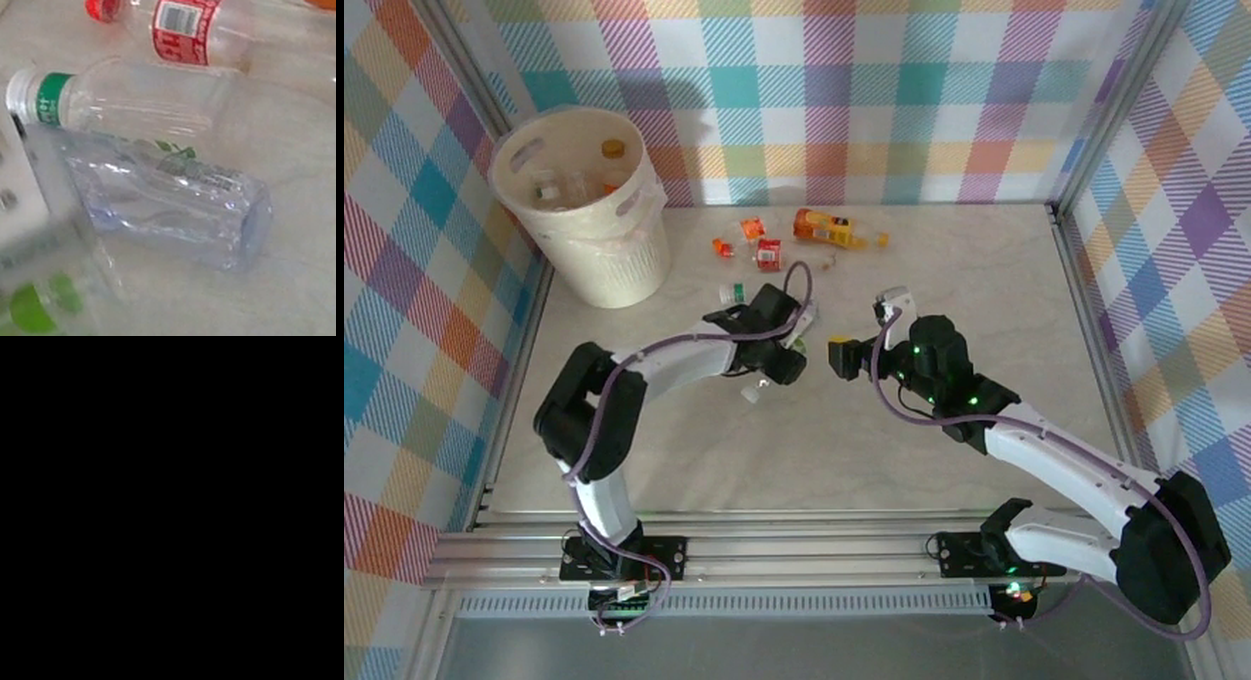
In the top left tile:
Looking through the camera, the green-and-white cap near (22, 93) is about 41.0 cm away.
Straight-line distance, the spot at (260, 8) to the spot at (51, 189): 26.3 cm.
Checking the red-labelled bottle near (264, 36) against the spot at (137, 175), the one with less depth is the spot at (137, 175).
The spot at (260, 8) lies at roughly 40.8 cm from the camera.
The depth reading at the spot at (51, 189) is 19.0 cm.
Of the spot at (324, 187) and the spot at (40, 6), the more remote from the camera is the spot at (40, 6).
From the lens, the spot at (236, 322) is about 31.9 cm away.
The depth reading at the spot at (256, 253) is 33.6 cm.
